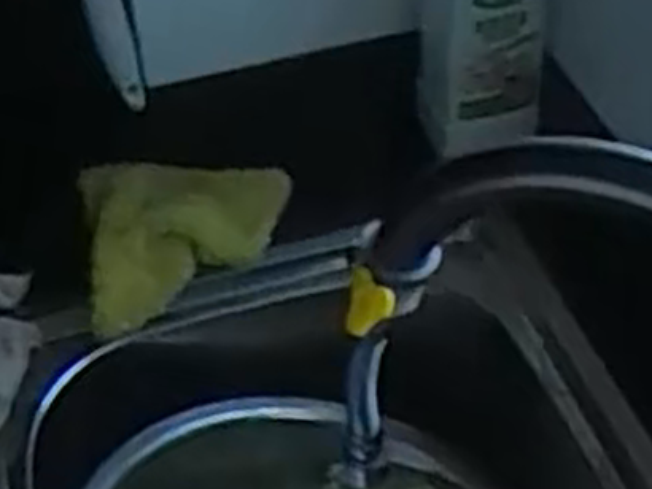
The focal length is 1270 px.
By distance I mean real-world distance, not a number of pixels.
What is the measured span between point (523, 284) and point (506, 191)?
44.1 centimetres

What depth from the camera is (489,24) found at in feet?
2.874

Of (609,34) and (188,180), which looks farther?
(188,180)

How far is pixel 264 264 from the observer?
2.957ft

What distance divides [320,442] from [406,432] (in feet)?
0.211

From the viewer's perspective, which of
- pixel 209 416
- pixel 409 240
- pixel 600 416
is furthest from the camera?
pixel 209 416

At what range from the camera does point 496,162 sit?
442 mm

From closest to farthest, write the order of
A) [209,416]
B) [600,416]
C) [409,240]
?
[409,240] → [600,416] → [209,416]

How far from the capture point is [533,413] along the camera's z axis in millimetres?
1015

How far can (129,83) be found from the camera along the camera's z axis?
899 mm

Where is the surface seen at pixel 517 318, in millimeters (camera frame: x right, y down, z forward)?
(127, 49, 852)

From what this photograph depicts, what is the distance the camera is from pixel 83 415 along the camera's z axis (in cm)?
97.1

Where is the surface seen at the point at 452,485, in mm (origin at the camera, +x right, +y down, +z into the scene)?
(89, 169, 903)

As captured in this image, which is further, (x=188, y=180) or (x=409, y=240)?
(x=188, y=180)

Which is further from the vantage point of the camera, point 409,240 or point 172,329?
point 172,329

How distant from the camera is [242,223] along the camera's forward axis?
0.910 metres

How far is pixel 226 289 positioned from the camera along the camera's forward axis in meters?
0.910

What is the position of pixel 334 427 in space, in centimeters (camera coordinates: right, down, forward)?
(0.6, 13.3, 92.5)

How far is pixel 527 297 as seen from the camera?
86.1 centimetres

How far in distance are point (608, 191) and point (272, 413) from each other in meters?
0.533

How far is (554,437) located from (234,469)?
262 millimetres

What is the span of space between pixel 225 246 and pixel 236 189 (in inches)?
2.49

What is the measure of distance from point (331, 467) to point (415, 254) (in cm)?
46.5
